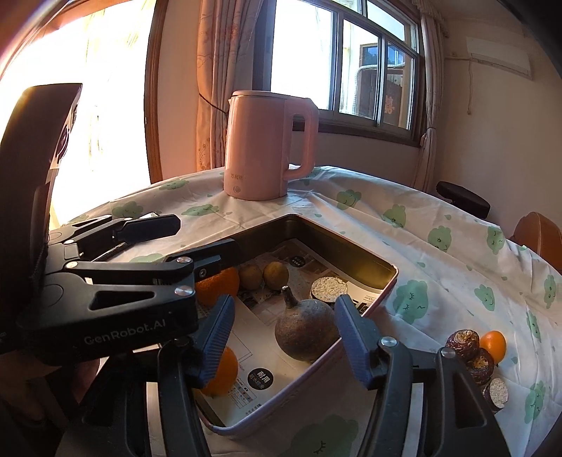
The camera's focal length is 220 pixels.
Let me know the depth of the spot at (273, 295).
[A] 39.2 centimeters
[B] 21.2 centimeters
B
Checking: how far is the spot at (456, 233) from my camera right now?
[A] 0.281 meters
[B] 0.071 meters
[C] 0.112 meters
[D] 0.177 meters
A
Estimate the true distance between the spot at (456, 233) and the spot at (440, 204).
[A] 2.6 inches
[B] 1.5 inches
A
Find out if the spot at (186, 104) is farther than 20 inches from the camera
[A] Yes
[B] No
A
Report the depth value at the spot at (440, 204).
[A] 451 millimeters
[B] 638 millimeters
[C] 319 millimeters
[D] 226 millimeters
C
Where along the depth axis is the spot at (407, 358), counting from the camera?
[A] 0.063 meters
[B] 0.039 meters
A
